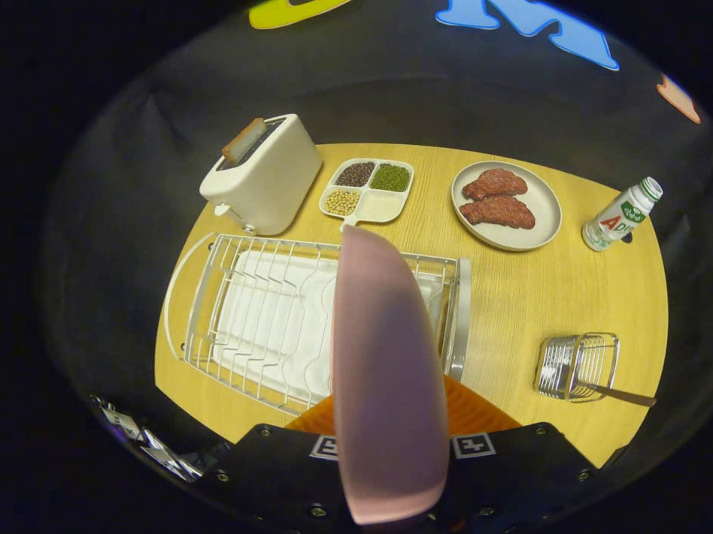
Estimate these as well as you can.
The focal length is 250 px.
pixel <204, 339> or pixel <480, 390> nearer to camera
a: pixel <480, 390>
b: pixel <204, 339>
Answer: a
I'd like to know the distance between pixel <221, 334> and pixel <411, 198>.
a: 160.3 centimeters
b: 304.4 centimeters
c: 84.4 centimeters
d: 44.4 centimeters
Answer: d
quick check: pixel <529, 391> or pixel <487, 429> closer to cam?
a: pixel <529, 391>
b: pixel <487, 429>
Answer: b
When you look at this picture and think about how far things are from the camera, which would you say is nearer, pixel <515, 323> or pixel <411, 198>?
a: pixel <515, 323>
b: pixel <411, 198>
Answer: a
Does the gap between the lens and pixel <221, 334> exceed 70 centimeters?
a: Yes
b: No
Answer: b
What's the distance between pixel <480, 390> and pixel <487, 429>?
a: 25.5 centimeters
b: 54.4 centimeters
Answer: a
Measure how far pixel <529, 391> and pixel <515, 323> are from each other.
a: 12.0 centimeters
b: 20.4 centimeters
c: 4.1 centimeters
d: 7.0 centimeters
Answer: a
